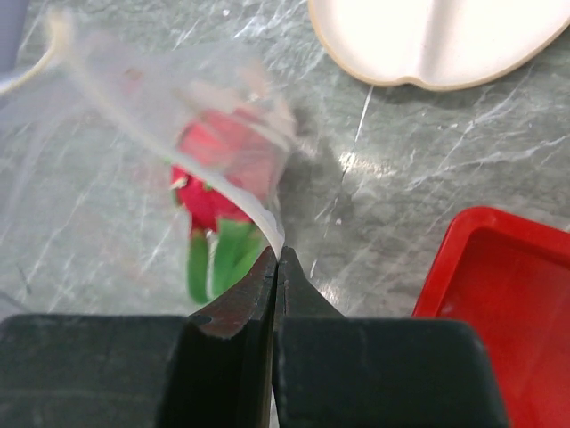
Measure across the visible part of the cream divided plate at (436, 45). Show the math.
True size ≈ 16.6 cm
Edges: (323, 45), (547, 45)
Apparent size = 547 − 323 = 224 px
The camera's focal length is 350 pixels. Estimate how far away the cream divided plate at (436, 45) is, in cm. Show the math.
Distance = focal length × true size ÷ apparent size = 350 × 16.6 ÷ 224 = 25.9 cm
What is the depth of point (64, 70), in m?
0.46
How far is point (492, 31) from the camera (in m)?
0.27
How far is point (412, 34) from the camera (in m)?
0.28
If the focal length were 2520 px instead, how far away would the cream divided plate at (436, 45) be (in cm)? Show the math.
Distance = focal length × true size ÷ apparent size = 2520 × 16.6 ÷ 224 = 186.8 cm
